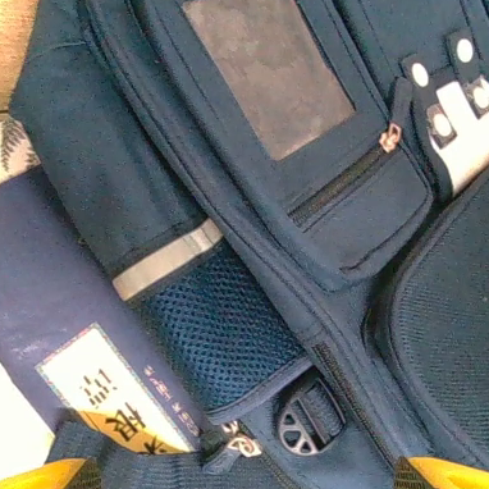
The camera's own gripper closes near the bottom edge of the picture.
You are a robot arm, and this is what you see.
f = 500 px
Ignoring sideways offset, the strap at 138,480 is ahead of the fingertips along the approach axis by 10.2cm.
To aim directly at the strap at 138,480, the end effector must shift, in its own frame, down.
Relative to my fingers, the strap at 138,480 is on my left.
